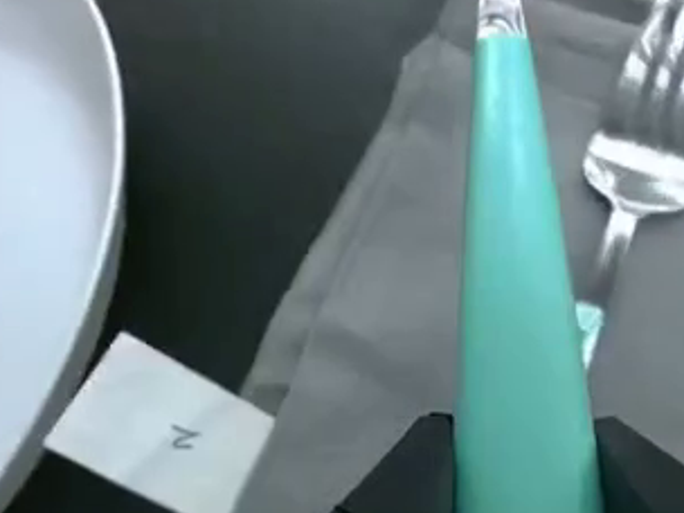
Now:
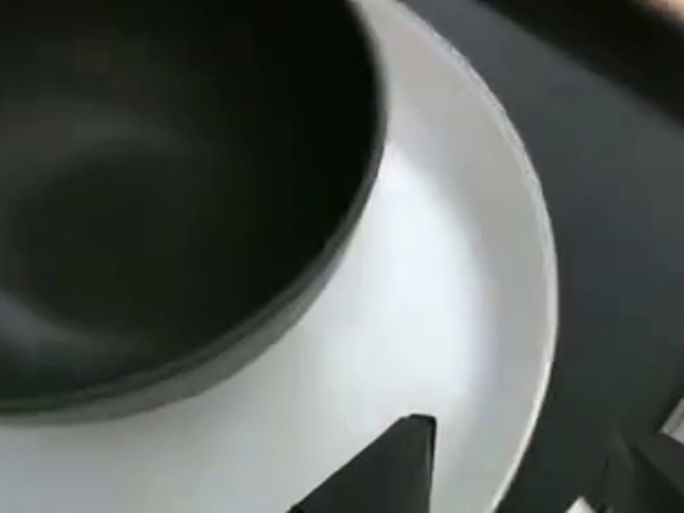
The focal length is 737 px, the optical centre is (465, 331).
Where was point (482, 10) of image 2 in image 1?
out of view
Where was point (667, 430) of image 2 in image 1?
[325, 232]
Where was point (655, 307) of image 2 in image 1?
[316, 100]
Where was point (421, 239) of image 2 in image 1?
[6, 112]
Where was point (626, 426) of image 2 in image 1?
[285, 245]
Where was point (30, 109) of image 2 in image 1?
out of view
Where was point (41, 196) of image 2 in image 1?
out of view
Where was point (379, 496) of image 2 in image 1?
on the gripper
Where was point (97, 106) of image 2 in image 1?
out of view
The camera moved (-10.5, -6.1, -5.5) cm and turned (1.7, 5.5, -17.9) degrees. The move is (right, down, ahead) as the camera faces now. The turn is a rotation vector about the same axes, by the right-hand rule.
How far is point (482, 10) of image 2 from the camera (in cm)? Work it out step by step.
Same point in image 1: out of view, so can't triangulate
Estimated depth ≈ 29.5 cm
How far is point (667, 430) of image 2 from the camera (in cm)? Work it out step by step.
Same point in image 1: (325, 232)
Lens distortion: small
Without the rotation = (325, 232) rotated by (-1.7, -5.5, 17.9) degrees = (287, 202)
Shift in x = 287 - 667 = -380 px
Pixels from centre = 287 - 465 = -178 px
Depth = (focal length * move right - pixels from centre * move ahead) / shift = (737 * (-10.5) - (-178) * (-5.5)) / (-380) = (-7738.5 - 979) / (-380) = -8717.5 / (-380) = 22.9 cm
